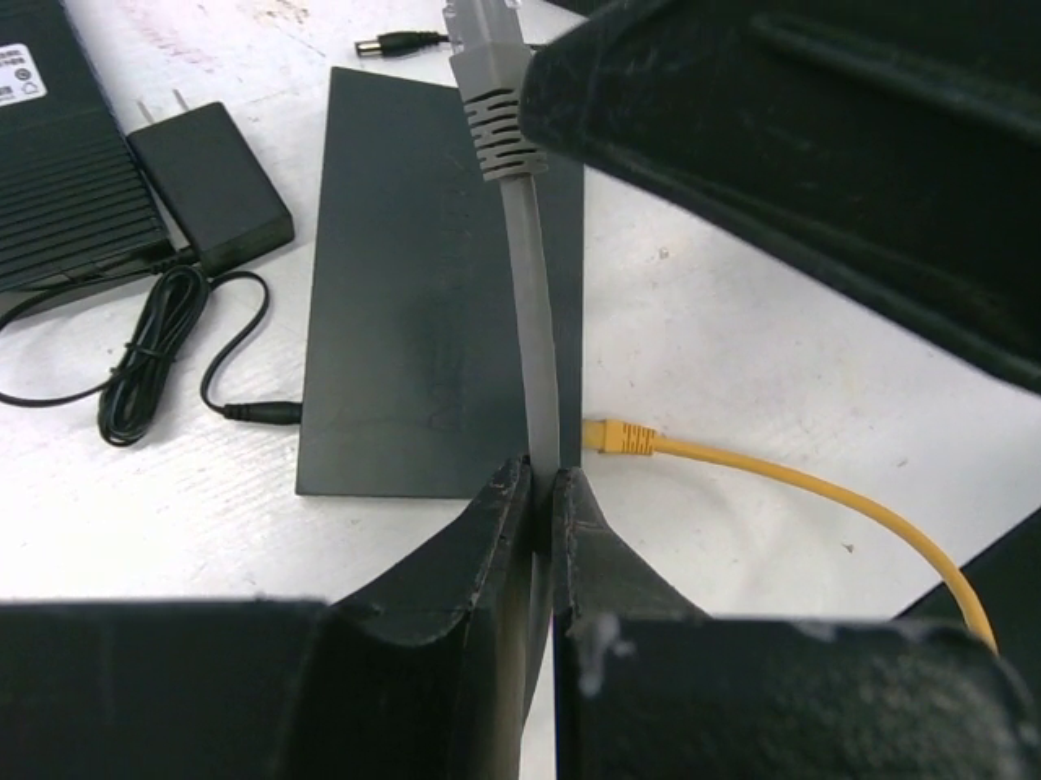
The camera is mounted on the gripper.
Is the plug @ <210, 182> narrower than a width of 8 cm? (yes/no) yes
Someone wants to drag the black box @ <18, 187> to the plug. Do they drag it right or left in the picture? right
